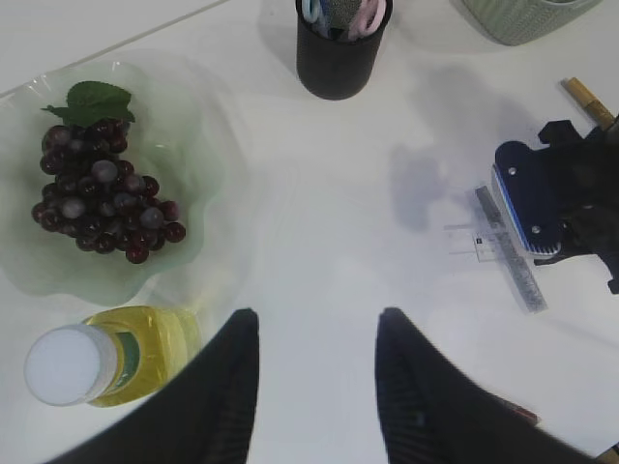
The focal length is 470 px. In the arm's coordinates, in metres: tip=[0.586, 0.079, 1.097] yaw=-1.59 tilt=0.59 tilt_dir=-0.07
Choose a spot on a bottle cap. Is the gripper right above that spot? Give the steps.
Bottle cap: pixel (70, 367)
Where the gripper would land: (300, 326)
Gap right in the picture ≈ -0.118 m
Gap up in the picture ≈ -0.018 m
Picture right, in the arm's axes = (cos(yaw), sin(yaw)) = (cos(-1.59), sin(-1.59)) = (-0.019, -1.000)
Picture up, in the arm's axes = (-sin(yaw), cos(yaw)) = (1.000, -0.019)
Move = gap right × picture right + gap up × picture up = -0.118 × (-0.019, -1.000) + (-0.018) × (1.000, -0.019) = (-0.016, 0.118) m
Target = tip + move = (0.586, 0.079) + (-0.016, 0.118) = (0.570, 0.197) m
Length of the move = √((-0.016)² + 0.118²) = 0.119 m
Lined up (within 0.02 m)? 0.119 ≥ 0.02, so no
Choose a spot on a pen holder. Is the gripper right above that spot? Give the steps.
Pen holder: pixel (334, 68)
Where the gripper would land: (300, 326)
Gap right in the picture ≈ 0.027 m
Gap up in the picture ≈ 0.235 m
Picture right, in the arm's axes = (cos(yaw), sin(yaw)) = (cos(-1.59), sin(-1.59)) = (-0.019, -1.000)
Picture up, in the arm's axes = (-sin(yaw), cos(yaw)) = (1.000, -0.019)
Move = gap right × picture right + gap up × picture up = 0.027 × (-0.019, -1.000) + 0.235 × (1.000, -0.019) = (0.234, -0.031) m
Target = tip + move = (0.586, 0.079) + (0.234, -0.031) = (0.820, 0.048) m
Length of the move = √(0.234² + (-0.031)²) = 0.236 m
Lined up (within 0.02 m)? 0.236 ≥ 0.02, so no
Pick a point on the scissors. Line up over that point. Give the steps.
Scissors: pixel (366, 21)
Where the gripper would land: (300, 326)
Gap right in the picture ≈ 0.050 m
Gap up in the picture ≈ 0.254 m
Picture right, in the arm's axes = (cos(yaw), sin(yaw)) = (cos(-1.59), sin(-1.59)) = (-0.019, -1.000)
Picture up, in the arm's axes = (-sin(yaw), cos(yaw)) = (1.000, -0.019)
Move = gap right × picture right + gap up × picture up = 0.050 × (-0.019, -1.000) + 0.254 × (1.000, -0.019) = (0.253, -0.055) m
Target = tip + move = (0.586, 0.079) + (0.253, -0.055) = (0.839, 0.024) m
Length of the move = √(0.253² + (-0.055)²) = 0.259 m
Lined up to begin with (within 0.02 m)? 0.259 ≥ 0.02, so no
